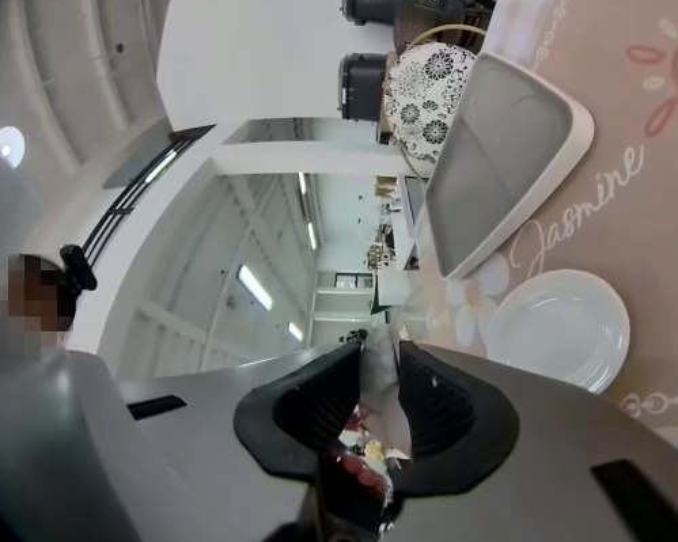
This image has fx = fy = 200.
Prompt: Point (337, 69) closer than the plate located at (557, 330)? Write 1 for yes and 0 for no.
Response: 0

Prompt: Say which is more distant from the camera: point (294, 80) or point (329, 330).
Response: point (329, 330)

Prompt: Estimate depth: point (310, 262). Use feet.
Response: around 15.9 ft

Prompt: So how far away from us is point (351, 257) in this picture (feet)?
Response: around 16.4 ft

Prompt: between point (540, 147) and point (261, 232) which is further from camera
Response: point (261, 232)

